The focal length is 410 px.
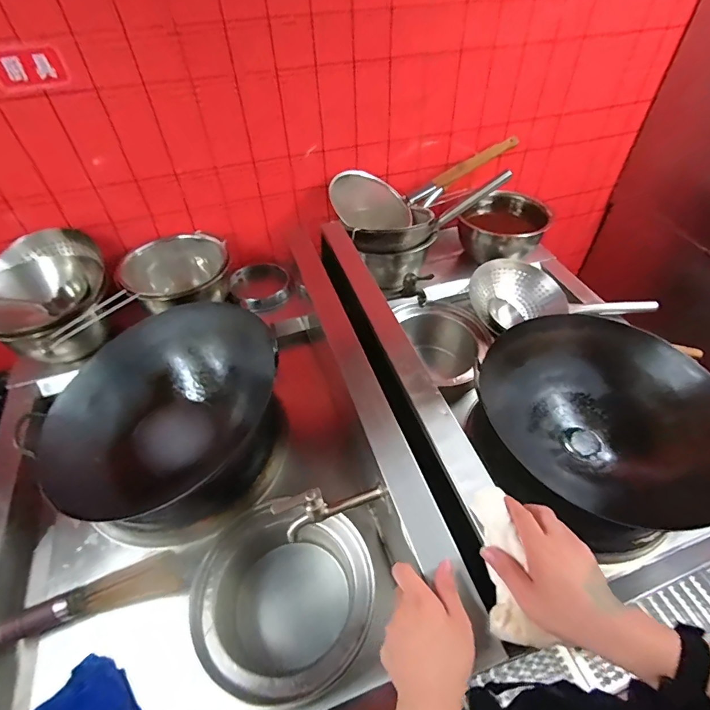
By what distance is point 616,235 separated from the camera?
1817mm

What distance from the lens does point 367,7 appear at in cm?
104.3

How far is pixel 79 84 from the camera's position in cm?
93.1

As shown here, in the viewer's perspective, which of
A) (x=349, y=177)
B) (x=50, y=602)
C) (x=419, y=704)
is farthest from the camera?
(x=349, y=177)

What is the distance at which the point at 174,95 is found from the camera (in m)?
1.005

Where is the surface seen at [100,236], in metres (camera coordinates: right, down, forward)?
(-0.687, -0.322, 1.132)

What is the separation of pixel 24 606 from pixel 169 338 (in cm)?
55.7

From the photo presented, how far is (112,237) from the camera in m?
1.145

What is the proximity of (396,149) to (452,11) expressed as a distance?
0.359 meters

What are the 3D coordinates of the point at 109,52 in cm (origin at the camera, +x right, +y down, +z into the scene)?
(-53.4, -66.0, 91.3)

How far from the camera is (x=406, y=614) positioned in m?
0.440

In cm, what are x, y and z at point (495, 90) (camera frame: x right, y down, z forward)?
(44.4, -83.6, 129.7)

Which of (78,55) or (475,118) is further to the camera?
(475,118)

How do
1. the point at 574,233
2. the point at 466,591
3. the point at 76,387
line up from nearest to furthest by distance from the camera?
the point at 466,591, the point at 76,387, the point at 574,233

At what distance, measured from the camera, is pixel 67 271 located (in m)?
1.058

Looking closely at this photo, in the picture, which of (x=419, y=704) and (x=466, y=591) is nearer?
(x=419, y=704)

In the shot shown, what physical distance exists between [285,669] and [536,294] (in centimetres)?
114.4

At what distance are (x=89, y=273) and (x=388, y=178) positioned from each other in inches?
35.71

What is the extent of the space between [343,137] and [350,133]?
0.024 metres

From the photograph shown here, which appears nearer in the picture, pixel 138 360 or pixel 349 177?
pixel 138 360

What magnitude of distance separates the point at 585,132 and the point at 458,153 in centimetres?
66.9

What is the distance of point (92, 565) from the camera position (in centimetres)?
80.2

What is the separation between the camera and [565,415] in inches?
36.21
